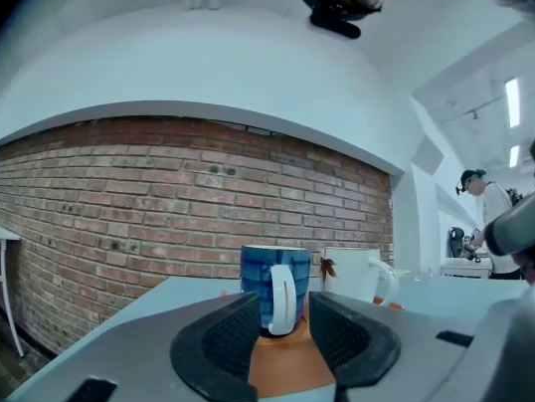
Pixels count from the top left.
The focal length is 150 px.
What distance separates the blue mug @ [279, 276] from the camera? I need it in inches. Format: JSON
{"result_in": 4.6}
